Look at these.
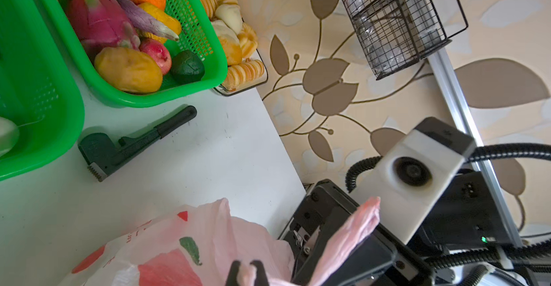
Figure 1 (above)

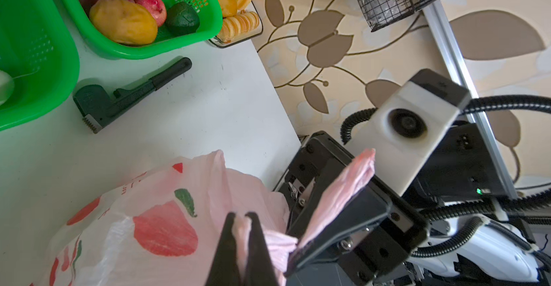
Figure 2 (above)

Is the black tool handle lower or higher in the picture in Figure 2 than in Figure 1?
higher
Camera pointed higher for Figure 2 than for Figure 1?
no
